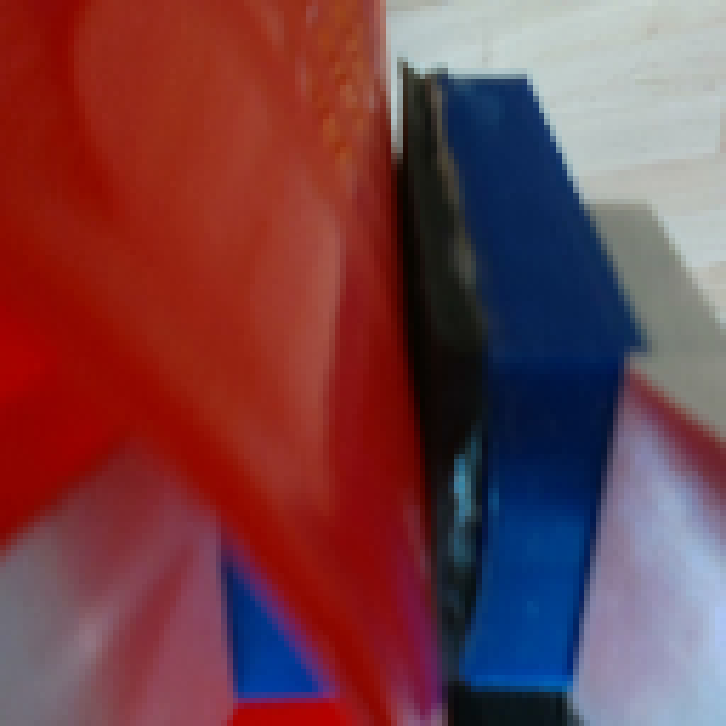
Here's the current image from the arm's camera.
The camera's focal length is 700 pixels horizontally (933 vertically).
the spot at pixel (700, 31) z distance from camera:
0.462 m
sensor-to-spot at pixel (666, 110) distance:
0.488 m
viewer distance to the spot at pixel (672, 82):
0.479 m
